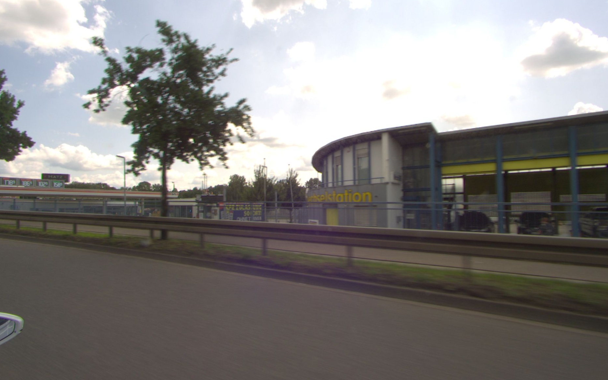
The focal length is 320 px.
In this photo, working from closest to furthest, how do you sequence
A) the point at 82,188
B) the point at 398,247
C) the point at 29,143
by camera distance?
the point at 398,247, the point at 29,143, the point at 82,188

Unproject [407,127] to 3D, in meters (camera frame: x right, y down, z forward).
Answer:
(5.72, -3.29, 17.67)

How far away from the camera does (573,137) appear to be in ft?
50.9

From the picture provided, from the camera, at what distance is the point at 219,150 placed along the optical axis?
10968mm

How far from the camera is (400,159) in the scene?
801 inches

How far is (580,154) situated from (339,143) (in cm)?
1259

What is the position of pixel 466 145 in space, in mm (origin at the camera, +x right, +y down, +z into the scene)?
(9309, -2428, 18292)

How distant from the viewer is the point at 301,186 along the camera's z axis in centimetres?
4000

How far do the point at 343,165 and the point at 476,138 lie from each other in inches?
316

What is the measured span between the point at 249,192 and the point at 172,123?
24.7m

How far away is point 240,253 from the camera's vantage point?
7.02 m

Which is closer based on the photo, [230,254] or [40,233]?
[230,254]

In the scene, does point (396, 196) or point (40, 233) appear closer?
point (40, 233)

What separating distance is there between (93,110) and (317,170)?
21.2 meters

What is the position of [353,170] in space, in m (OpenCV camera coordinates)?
(3.21, -1.23, 20.73)

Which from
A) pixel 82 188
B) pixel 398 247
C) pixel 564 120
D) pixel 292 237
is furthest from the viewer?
pixel 82 188

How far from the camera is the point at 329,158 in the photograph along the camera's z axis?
2360cm

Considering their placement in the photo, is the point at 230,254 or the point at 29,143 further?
the point at 29,143

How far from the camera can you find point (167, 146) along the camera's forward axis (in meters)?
9.48

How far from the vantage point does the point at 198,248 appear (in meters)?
7.80

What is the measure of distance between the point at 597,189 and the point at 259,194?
91.3 ft

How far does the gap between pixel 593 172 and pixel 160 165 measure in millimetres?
28283

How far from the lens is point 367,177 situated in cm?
2023
